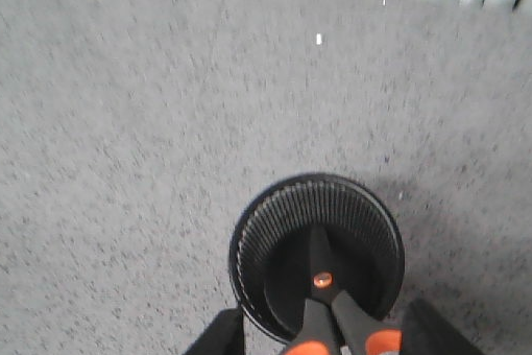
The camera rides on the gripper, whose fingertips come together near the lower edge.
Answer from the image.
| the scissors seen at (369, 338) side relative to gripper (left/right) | right |
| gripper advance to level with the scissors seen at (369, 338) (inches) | 3.5 |
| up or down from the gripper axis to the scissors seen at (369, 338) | down |
